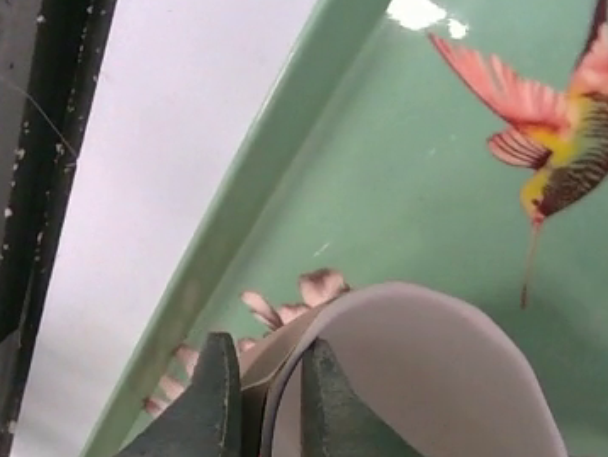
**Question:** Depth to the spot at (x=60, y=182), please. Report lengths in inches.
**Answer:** 9.8 in.

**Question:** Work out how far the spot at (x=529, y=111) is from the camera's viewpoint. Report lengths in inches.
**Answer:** 6.2 in.

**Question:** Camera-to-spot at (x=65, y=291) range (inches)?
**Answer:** 10.8 in.

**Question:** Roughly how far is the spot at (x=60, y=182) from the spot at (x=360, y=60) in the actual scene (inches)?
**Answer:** 5.3 in.

